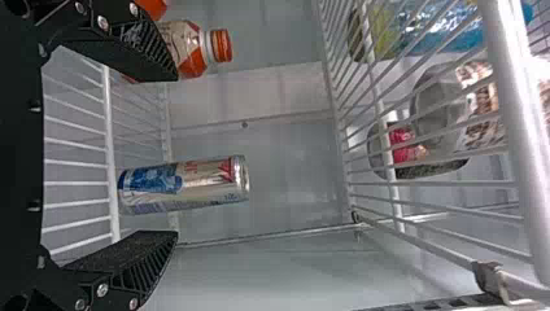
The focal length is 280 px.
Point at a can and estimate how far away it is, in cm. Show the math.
Location: (190, 184)
Edges: (118, 194), (248, 177)
Size in pixels = √((248 - 118)² + (194 - 177)²) = 131 px
Actual size ≈ 13.5 cm
Depth = focal length × actual size / size in pixels = 280 × 13.5 / 131 = 28.9 cm
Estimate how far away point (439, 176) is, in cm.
47.2
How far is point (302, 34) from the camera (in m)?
0.488
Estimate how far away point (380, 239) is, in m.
0.329
